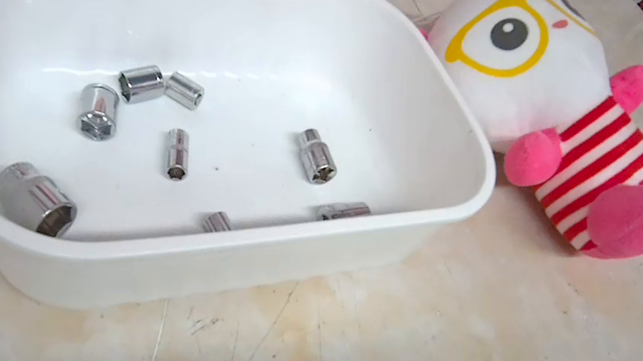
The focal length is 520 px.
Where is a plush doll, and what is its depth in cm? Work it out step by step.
Location: (514, 41)
Edges: (510, 180), (606, 62)
Apparent span = sqrt((606 - 510)**2 + (180 - 62)**2) = 152 px
Real span ~ 9.3 cm
Distance = focal length * real span / apparent span = 520 * 9.3 / 152 = 31.8 cm
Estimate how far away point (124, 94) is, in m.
0.291
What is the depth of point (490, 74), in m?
0.320
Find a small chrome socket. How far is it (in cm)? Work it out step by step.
Location: (319, 167)
Edges: (305, 130), (324, 182)
Apparent span = sqrt((324 - 305)**2 + (182 - 130)**2) = 55 px
Real span ~ 3.2 cm
Distance = focal length * real span / apparent span = 520 * 3.2 / 55 = 30.3 cm
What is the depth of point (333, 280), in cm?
27.6
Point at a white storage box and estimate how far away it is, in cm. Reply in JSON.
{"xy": [299, 51], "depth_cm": 33.0}
